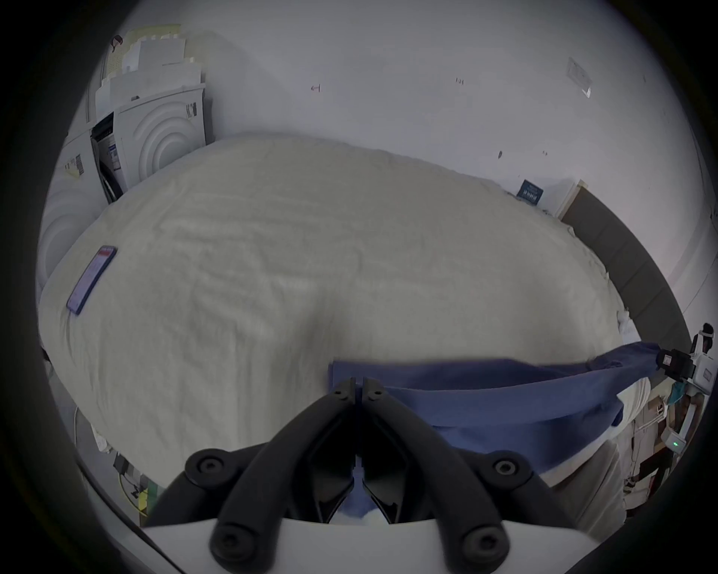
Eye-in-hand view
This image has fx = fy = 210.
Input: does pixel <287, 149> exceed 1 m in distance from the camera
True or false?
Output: false
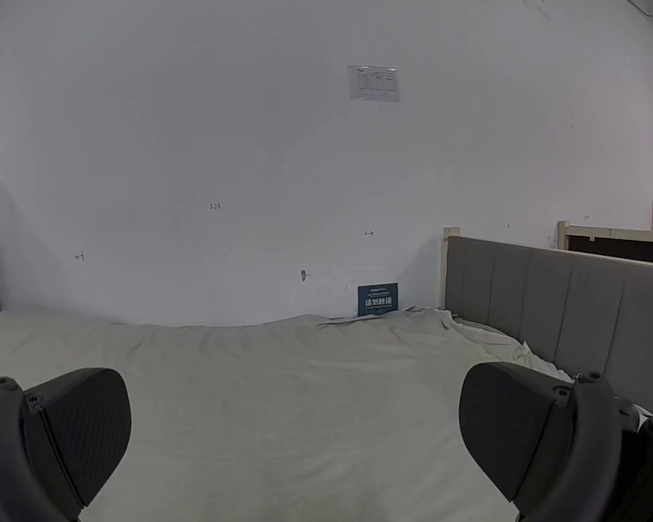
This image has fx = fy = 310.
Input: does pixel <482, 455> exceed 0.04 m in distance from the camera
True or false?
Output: true
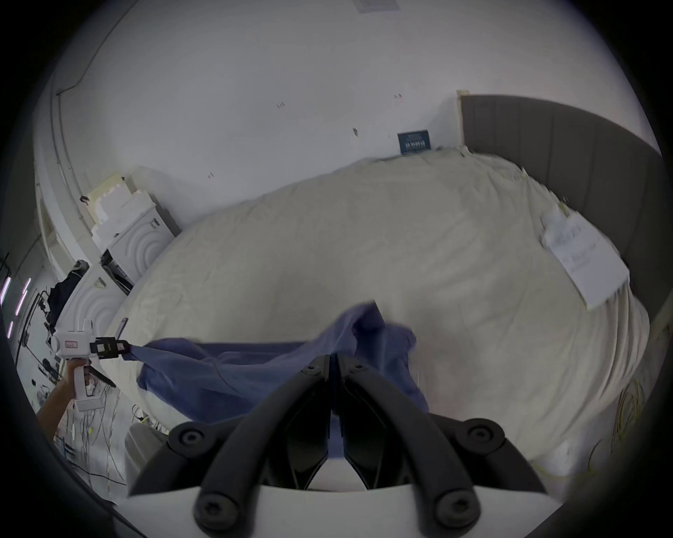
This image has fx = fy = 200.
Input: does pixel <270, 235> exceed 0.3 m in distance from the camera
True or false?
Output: true
